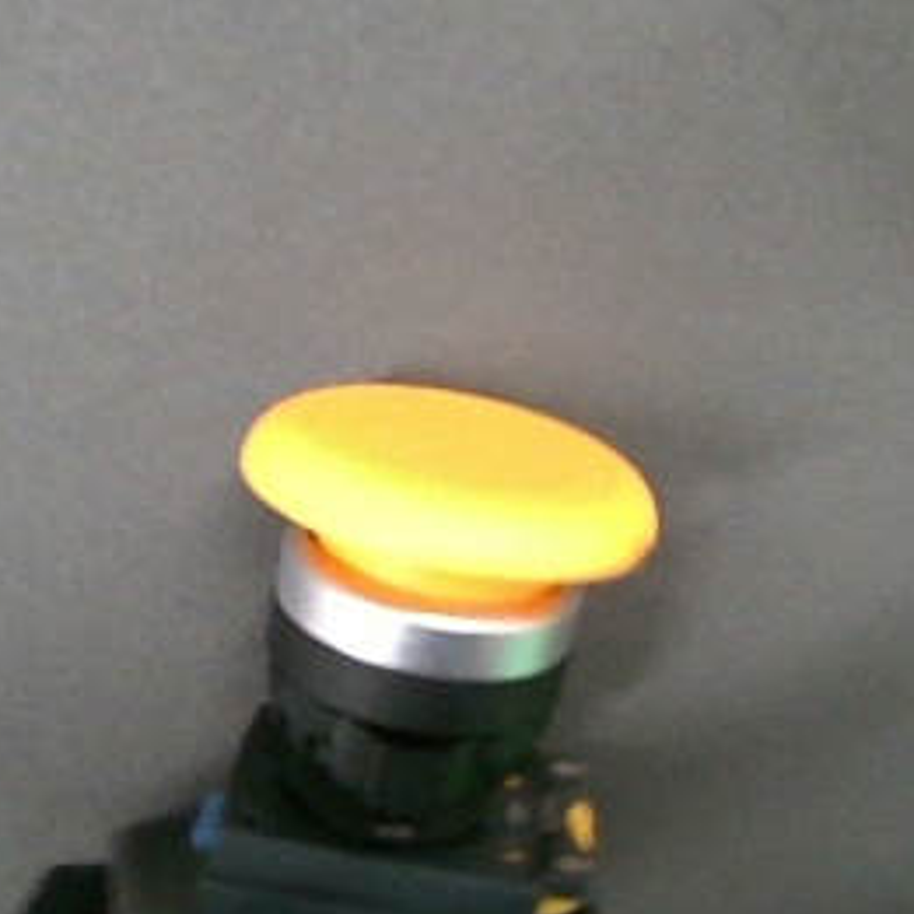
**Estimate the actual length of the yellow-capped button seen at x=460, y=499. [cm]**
3.9cm

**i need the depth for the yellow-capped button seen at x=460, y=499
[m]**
0.119m

